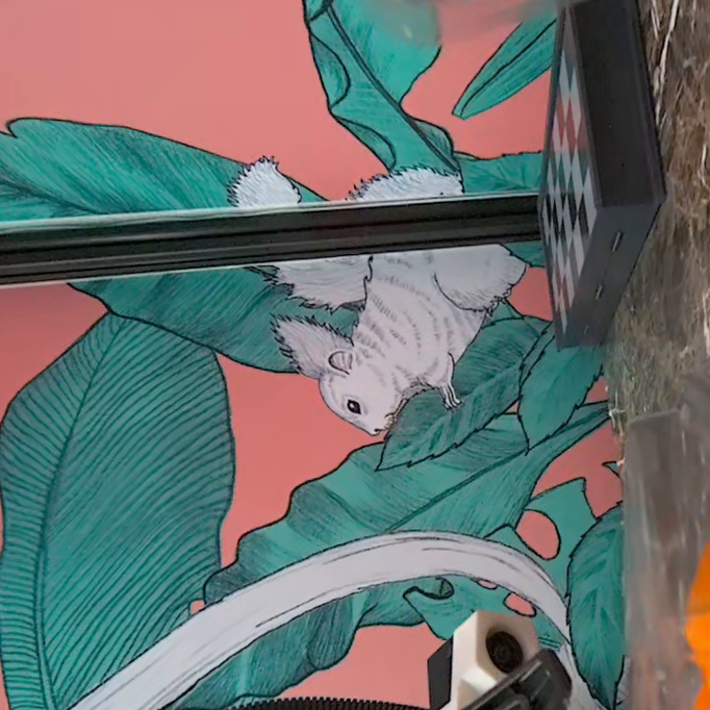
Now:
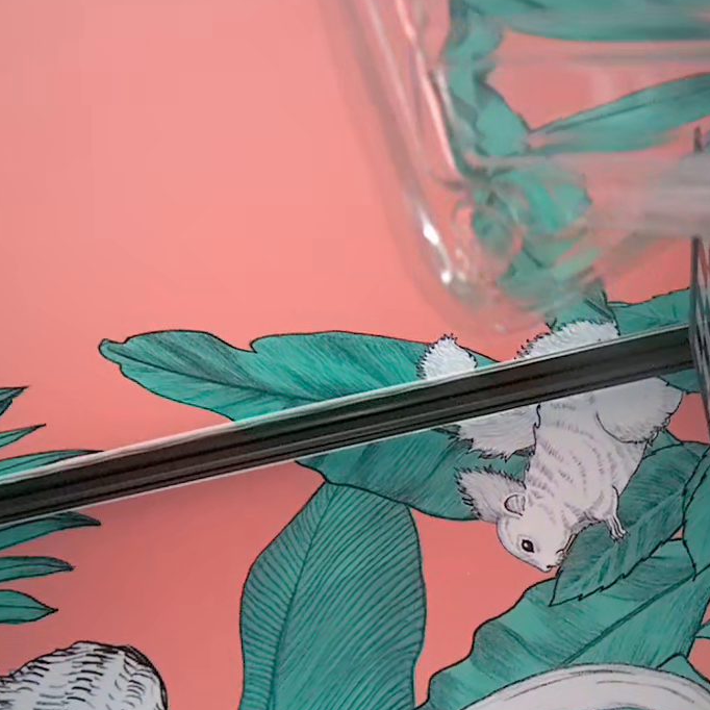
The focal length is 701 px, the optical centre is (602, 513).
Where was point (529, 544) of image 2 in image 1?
[355, 405]
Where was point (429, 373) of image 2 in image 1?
[242, 200]
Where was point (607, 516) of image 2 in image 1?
[441, 384]
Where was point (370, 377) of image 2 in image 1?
[167, 193]
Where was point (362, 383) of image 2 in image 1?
[158, 200]
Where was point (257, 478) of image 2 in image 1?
[15, 298]
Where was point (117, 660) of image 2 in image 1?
out of view
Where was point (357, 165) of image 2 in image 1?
out of view
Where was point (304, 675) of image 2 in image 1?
[84, 528]
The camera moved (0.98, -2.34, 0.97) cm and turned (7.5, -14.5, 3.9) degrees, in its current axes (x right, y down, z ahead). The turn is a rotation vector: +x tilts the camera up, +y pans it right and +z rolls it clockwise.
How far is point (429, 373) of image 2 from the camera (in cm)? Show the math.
Match in image 1: (242, 200)
Lens distortion: small, but non-square pixels can throw off triangulation
Depth by eye: about 70.3 cm
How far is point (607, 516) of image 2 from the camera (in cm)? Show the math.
Match in image 1: (441, 384)
Lens distortion: small, but non-square pixels can throw off triangulation
Depth by eye: about 67.9 cm
